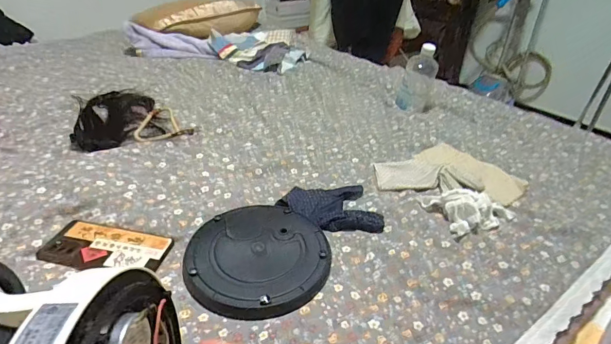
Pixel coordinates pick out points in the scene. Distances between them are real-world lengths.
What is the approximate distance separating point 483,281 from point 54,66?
1.27 meters

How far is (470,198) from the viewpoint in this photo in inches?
23.39

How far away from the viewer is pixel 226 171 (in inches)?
27.13

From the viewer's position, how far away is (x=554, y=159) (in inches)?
29.47

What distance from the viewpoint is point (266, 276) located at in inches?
18.69

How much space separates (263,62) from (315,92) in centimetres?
26.2

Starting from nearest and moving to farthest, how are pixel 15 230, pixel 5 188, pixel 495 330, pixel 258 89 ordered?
1. pixel 495 330
2. pixel 15 230
3. pixel 5 188
4. pixel 258 89

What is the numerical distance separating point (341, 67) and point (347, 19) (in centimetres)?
106.8

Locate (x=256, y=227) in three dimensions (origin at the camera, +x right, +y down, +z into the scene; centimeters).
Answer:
(-7.1, 8.0, 54.7)

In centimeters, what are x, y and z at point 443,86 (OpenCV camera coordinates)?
(38.7, -24.1, 106.5)

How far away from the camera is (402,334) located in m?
0.44

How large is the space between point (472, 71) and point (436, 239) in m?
2.12

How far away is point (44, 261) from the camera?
50.6cm

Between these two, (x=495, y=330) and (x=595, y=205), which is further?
(x=595, y=205)

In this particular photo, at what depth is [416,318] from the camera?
0.46 m

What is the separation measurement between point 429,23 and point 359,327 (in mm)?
2099

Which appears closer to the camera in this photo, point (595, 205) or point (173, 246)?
point (173, 246)

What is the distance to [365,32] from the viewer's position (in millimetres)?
2097

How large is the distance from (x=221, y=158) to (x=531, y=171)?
59.3cm

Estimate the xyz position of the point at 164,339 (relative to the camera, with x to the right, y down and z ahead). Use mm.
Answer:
(-120, 143, 322)

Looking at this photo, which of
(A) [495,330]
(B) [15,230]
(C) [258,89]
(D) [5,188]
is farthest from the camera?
(C) [258,89]

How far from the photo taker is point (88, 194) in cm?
60.4
